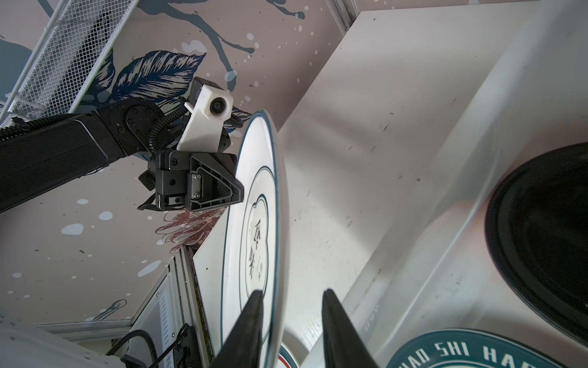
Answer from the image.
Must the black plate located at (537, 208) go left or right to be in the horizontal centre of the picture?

Left.

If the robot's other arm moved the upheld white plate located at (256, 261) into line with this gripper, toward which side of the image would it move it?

Right.

